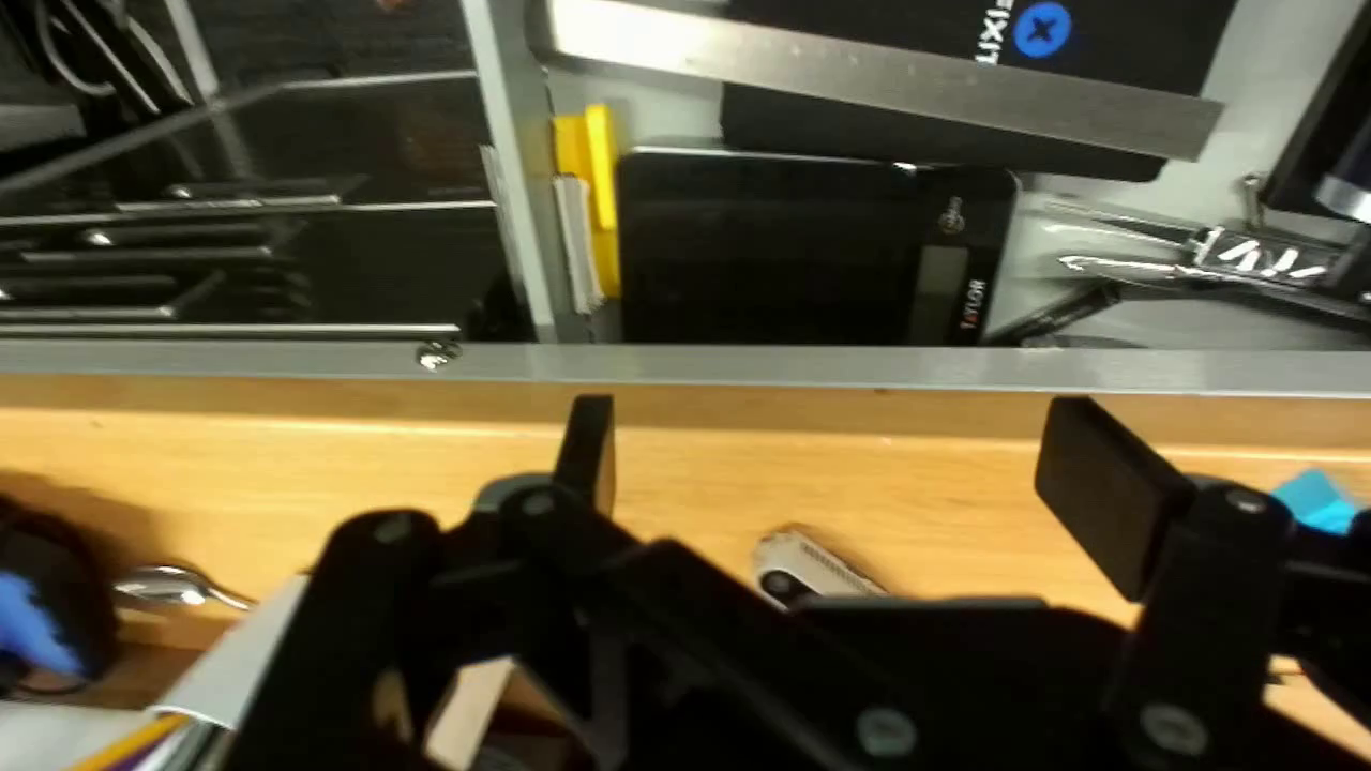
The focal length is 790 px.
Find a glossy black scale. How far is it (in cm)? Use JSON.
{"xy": [771, 245], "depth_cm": 40.6}
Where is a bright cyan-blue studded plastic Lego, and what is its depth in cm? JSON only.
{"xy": [1314, 499], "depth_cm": 29.6}
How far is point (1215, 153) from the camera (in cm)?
36.0
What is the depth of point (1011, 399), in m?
0.335
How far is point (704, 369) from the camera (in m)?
0.373
